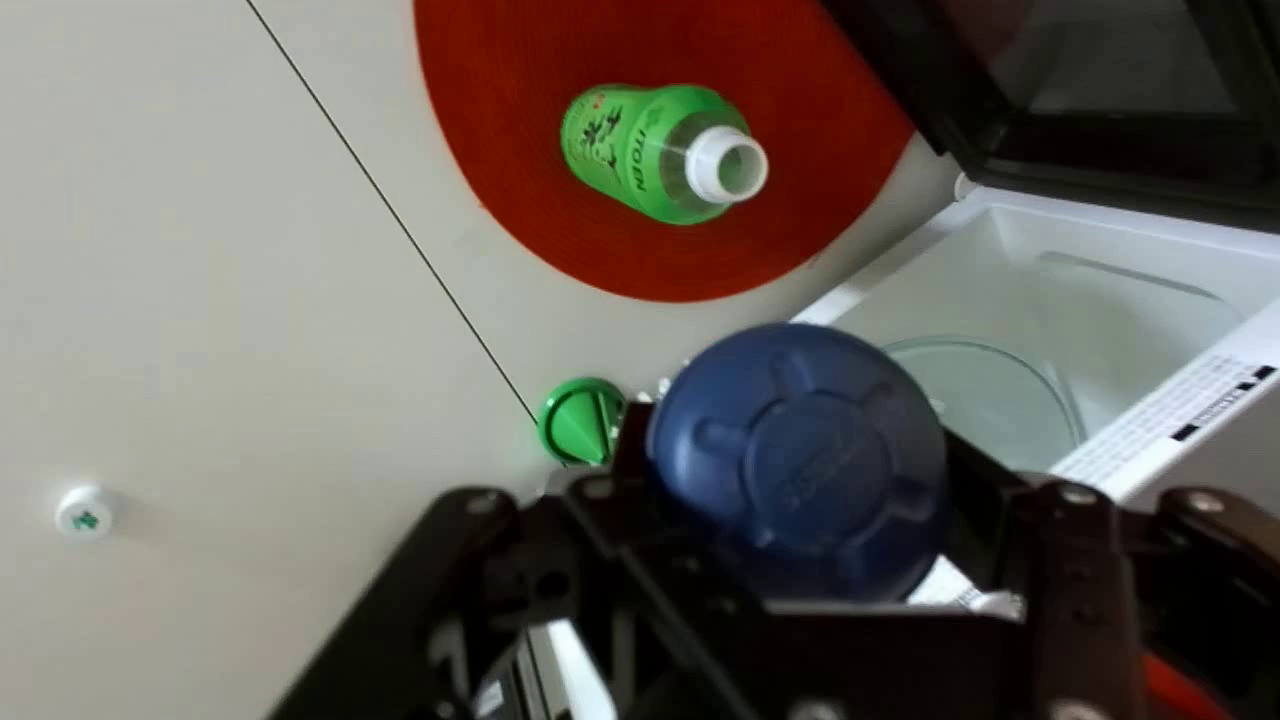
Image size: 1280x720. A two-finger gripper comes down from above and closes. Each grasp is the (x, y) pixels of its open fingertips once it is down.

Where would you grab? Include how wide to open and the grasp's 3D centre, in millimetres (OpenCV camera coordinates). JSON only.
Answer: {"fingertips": [[670, 238], [711, 70]], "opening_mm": 73, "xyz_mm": [21, -90, 322]}

